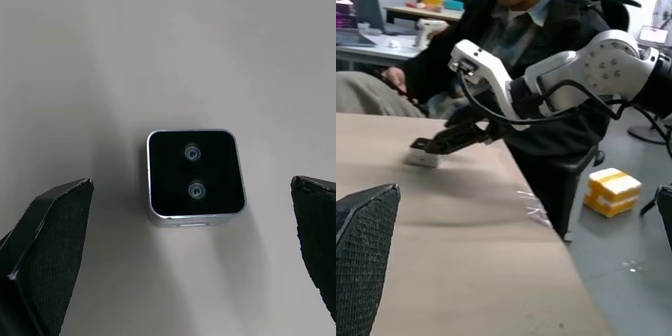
The image puts the small block at <422, 157> at a depth of 46.8 centimetres.
Of the pair point <533, 41> and point <384, 201>, the one farther out is point <533, 41>.
Measured in 3D, the distance from the small block at <422, 157> to point <533, 41> is 56.0 centimetres.
Of point <513, 242> and the person at <521, 25>, nearest the camera position is point <513, 242>.
The z-distance from the camera to point <392, 94> is 81.3 centimetres.
Looking at point <467, 92> and point <469, 156>, the one further back is point <469, 156>.
The scene depth at point <582, 6> is 91.2 centimetres.
